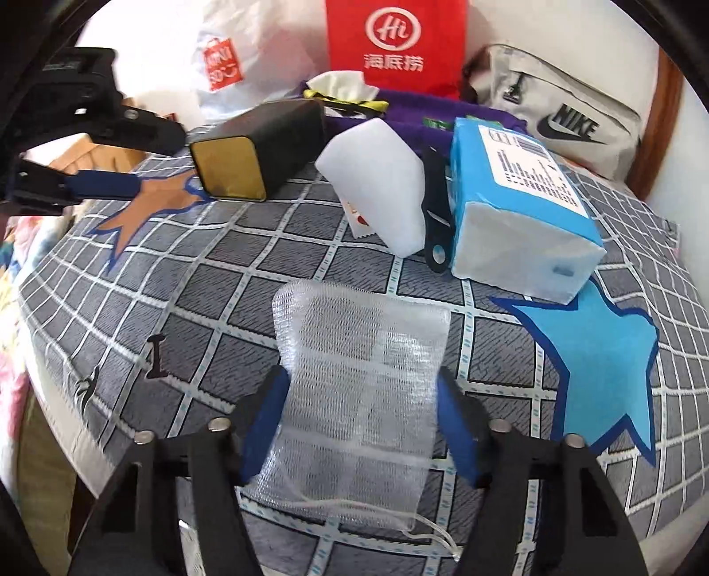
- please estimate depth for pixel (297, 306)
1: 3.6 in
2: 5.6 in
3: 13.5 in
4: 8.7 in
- 2
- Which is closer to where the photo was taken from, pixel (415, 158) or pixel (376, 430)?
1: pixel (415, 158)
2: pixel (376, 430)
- 2
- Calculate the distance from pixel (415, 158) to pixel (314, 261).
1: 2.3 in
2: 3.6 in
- 2
